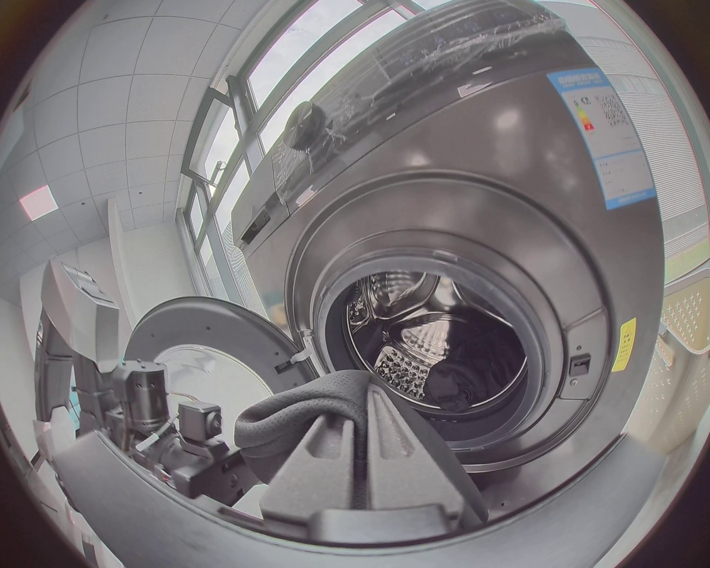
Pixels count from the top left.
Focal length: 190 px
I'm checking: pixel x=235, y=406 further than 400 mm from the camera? no
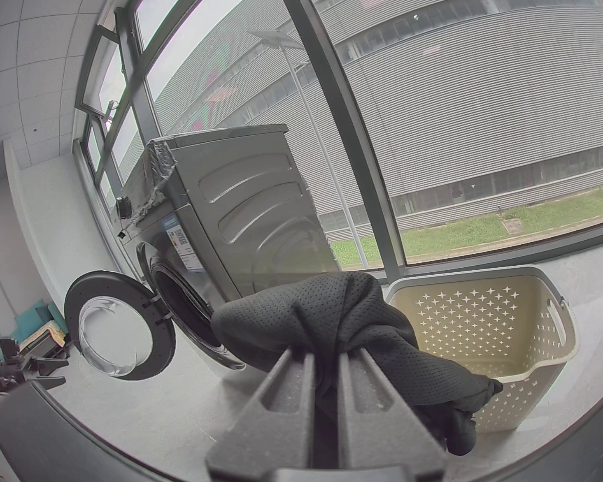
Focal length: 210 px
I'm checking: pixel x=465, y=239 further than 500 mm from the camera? yes
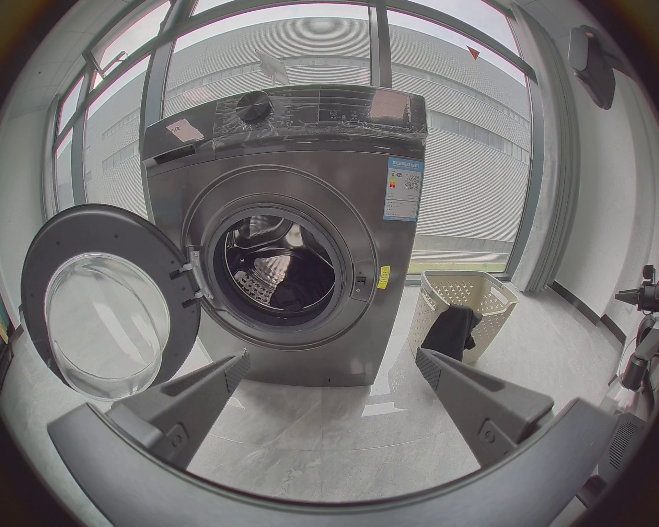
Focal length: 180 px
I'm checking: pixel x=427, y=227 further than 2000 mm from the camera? no
